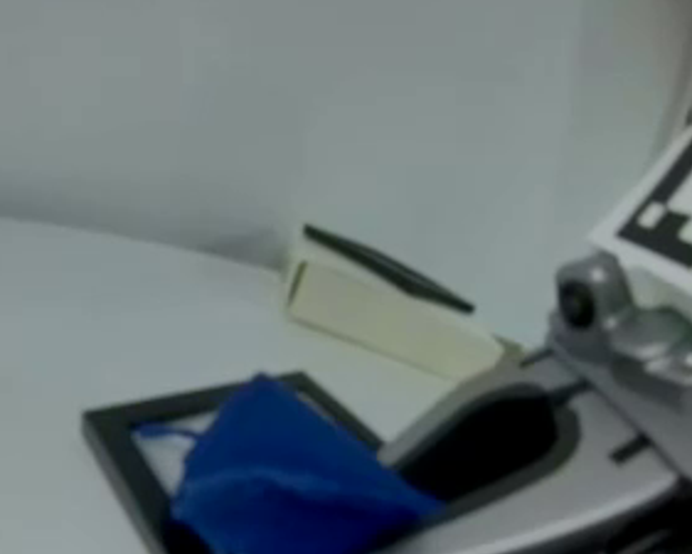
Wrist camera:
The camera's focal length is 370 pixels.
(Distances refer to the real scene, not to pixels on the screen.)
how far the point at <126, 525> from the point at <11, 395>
4 in
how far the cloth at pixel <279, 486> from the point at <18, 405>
5 in
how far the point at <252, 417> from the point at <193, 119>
20 in
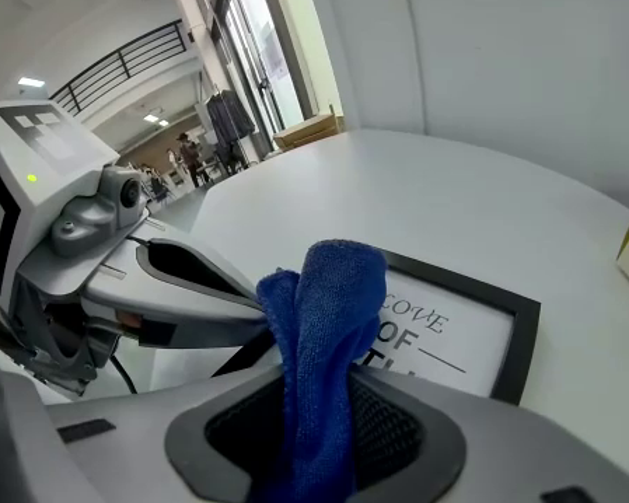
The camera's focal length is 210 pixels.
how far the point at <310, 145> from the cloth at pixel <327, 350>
29 in
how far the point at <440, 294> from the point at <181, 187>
202 in
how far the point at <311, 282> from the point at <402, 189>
9 in
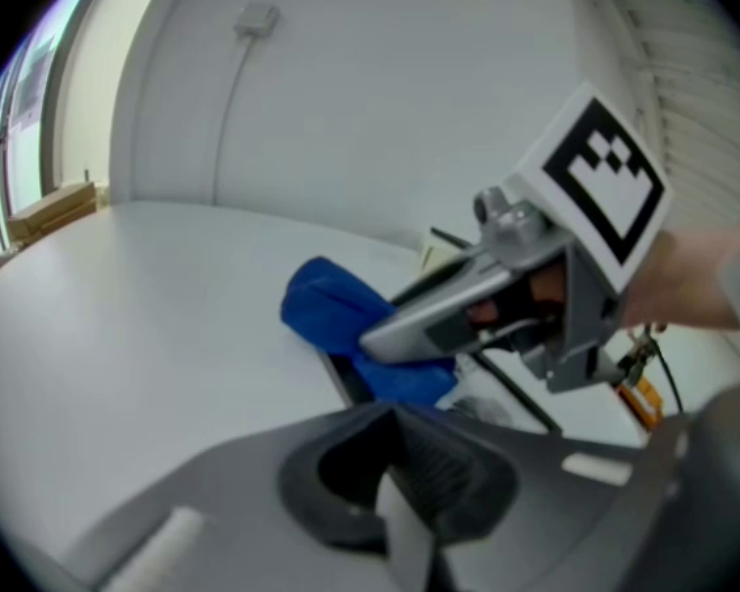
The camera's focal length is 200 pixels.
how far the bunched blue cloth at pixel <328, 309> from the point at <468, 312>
3 in
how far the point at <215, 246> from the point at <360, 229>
16 in
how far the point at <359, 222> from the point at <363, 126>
10 in
